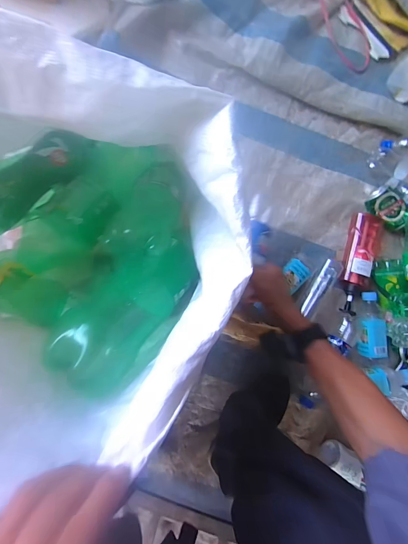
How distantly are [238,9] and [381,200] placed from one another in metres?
0.600

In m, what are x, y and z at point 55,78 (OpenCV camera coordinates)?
(-0.117, -0.153, 0.223)

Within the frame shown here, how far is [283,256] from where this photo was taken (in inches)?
28.93

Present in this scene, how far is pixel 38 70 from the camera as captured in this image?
219 mm

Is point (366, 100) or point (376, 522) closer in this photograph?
point (376, 522)

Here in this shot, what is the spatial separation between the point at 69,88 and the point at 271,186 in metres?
0.589

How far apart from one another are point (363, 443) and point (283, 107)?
756 millimetres

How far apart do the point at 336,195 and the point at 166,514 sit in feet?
2.774

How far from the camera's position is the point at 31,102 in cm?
23.4

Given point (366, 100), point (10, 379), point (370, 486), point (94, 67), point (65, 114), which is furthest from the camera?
point (366, 100)

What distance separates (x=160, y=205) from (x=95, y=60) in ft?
0.706

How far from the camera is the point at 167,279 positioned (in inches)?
16.56

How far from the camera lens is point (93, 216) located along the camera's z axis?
0.423 metres

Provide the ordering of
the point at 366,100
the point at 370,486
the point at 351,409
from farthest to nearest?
1. the point at 366,100
2. the point at 351,409
3. the point at 370,486

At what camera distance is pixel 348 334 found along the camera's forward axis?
0.700 meters

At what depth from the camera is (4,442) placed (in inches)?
10.23

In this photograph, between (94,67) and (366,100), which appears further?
(366,100)

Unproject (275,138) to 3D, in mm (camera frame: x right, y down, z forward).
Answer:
(188, -349, 742)

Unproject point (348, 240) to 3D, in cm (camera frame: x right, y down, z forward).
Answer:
(36.3, -8.0, 72.5)

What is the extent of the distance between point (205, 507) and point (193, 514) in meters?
0.027

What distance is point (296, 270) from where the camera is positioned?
0.678 metres

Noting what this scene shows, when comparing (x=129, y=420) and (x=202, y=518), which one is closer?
(x=129, y=420)

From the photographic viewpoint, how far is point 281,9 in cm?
73.6
